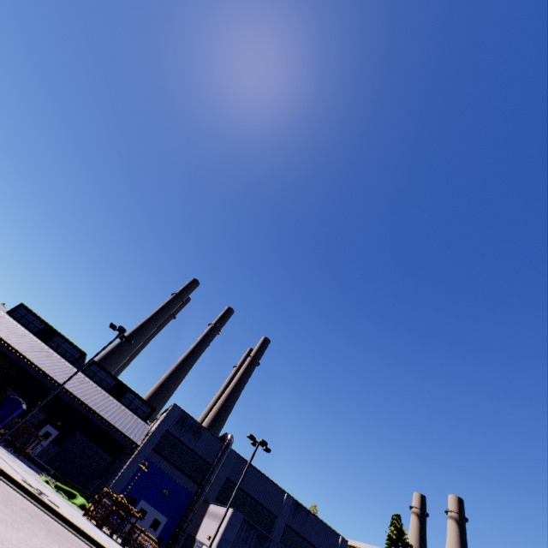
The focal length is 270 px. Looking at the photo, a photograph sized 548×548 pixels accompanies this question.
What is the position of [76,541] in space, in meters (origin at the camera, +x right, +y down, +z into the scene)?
(-9.15, 12.41, 12.70)

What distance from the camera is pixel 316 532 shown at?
2997 centimetres

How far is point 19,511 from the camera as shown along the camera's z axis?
10852mm

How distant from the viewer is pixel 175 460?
1080 inches

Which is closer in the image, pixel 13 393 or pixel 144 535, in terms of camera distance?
pixel 144 535

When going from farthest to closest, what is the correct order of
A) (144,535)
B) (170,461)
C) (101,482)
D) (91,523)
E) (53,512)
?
1. (101,482)
2. (170,461)
3. (144,535)
4. (91,523)
5. (53,512)

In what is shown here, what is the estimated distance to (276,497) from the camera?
2991 centimetres

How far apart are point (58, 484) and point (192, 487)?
1153 cm

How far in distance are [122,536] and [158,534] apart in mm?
3024

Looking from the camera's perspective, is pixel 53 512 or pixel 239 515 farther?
pixel 239 515

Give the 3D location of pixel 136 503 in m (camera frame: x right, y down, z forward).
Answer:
(-12.25, 20.42, 24.42)

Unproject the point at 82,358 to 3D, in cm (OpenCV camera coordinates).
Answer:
(-2571, 1133, 3681)

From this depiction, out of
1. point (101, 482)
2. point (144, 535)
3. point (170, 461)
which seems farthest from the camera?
point (101, 482)

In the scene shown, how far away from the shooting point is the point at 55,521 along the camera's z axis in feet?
43.4

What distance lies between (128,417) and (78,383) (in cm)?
672

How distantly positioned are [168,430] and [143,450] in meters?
2.70

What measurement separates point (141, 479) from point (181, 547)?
6.56 metres

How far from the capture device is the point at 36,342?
105ft

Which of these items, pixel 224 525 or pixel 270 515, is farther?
pixel 270 515

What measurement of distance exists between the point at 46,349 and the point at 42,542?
96.5ft

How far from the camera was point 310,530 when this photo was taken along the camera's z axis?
29.8 meters

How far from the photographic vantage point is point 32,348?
2992cm

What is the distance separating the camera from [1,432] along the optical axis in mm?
25641
